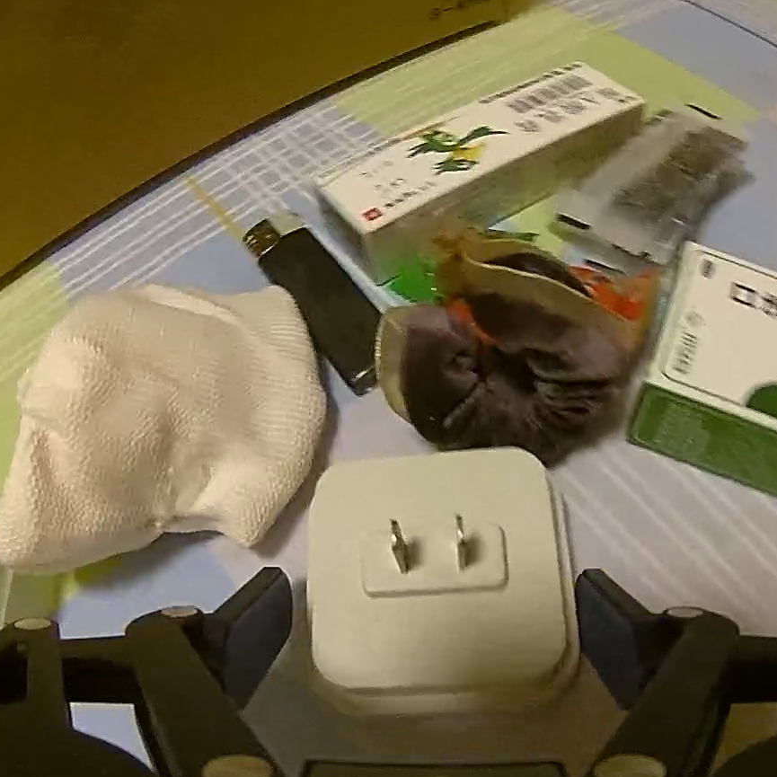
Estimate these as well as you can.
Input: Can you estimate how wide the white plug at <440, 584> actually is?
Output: Around 2.2 inches, I'd say.
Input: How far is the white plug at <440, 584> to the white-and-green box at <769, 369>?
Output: About 4.1 inches, straight-line.
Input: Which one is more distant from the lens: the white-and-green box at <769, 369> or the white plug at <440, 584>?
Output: The white-and-green box is further away.
